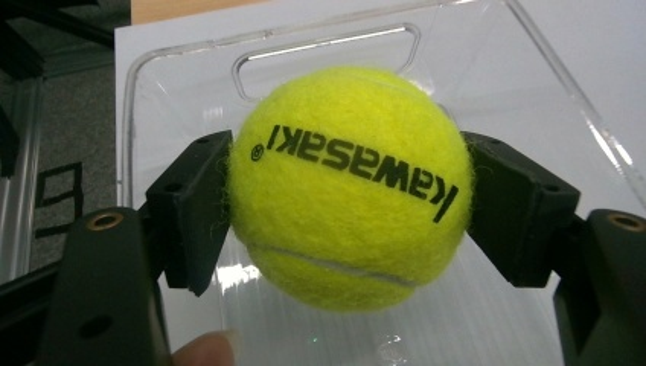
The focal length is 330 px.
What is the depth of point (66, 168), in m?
0.93
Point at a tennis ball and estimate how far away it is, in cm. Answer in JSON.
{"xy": [348, 186], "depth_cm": 7.6}
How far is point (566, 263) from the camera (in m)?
0.07
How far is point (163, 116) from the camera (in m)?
0.16
